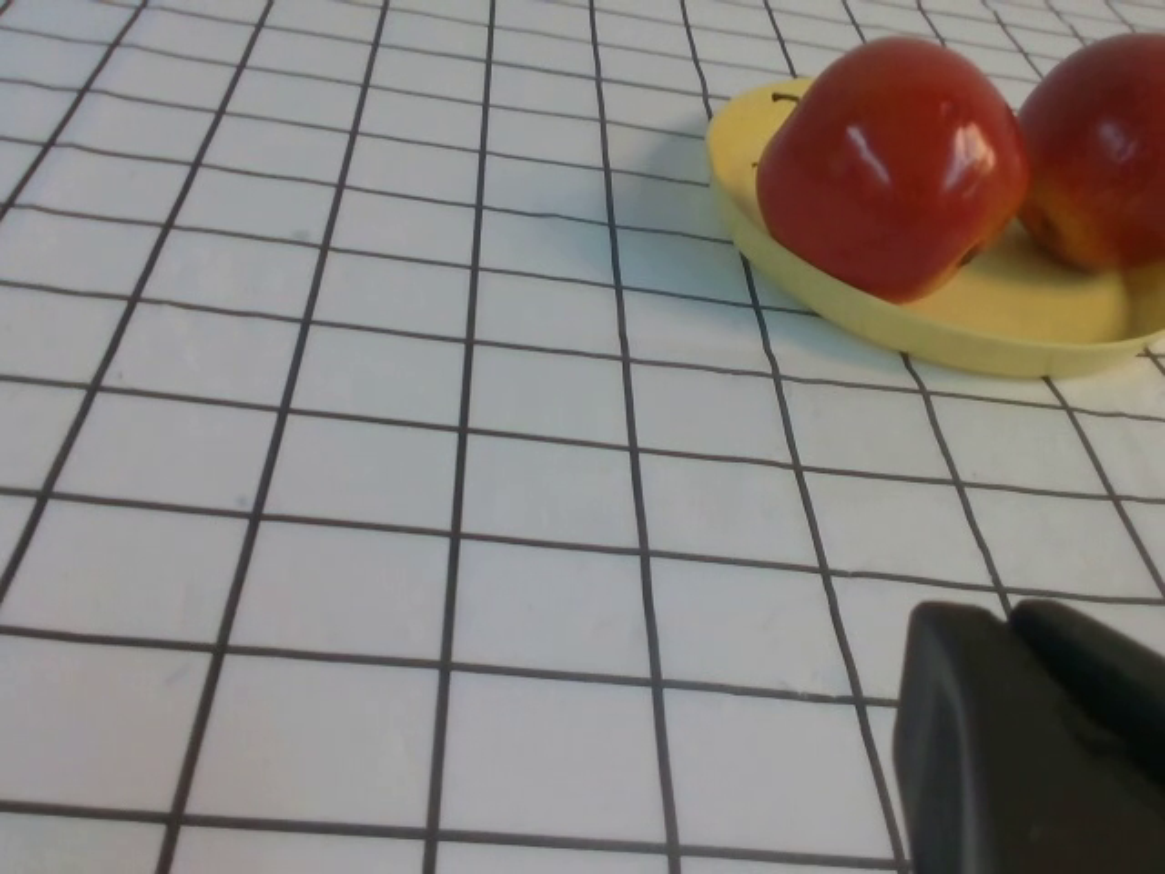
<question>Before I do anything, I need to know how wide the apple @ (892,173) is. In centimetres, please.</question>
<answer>7 cm</answer>
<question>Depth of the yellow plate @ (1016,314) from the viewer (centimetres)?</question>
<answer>39 cm</answer>
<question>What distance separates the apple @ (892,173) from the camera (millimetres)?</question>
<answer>329 mm</answer>
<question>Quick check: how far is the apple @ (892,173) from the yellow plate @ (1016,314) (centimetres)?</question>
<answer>9 cm</answer>
